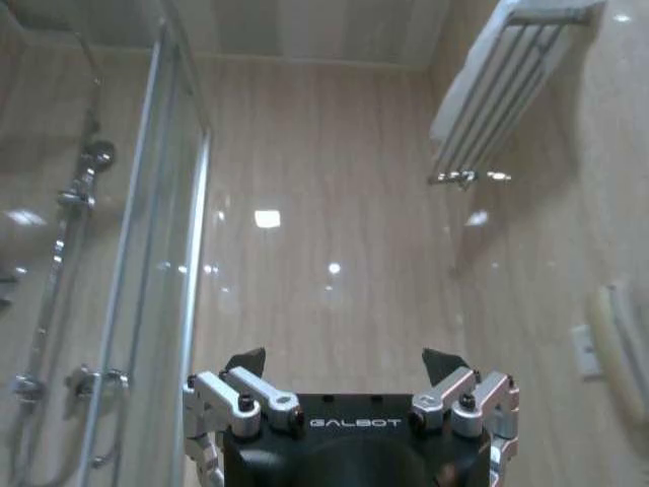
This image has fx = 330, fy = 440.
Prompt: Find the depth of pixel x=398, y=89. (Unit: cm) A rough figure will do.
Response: 173

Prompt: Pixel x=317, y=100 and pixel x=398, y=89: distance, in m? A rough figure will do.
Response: 0.43

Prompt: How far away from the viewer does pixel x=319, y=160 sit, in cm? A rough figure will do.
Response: 155

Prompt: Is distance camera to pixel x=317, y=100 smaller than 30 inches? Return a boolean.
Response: false

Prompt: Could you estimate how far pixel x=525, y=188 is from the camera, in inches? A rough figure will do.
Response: 39

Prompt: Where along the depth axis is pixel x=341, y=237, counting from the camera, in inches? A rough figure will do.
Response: 57

